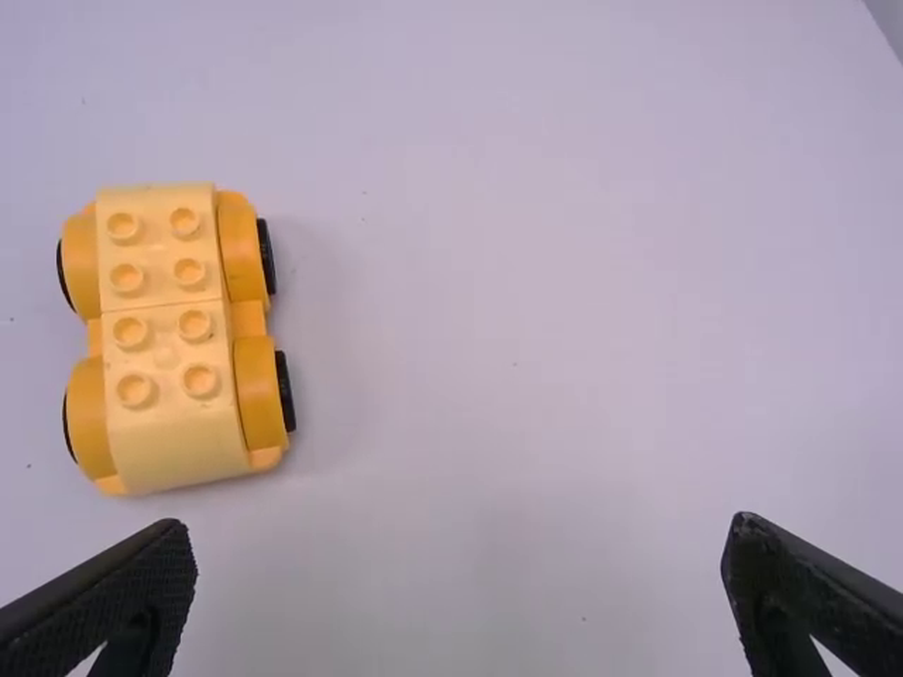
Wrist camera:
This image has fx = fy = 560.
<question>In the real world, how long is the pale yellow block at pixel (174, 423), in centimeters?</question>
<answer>5.1 centimeters</answer>
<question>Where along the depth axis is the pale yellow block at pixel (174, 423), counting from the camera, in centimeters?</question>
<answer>14.6 centimeters</answer>
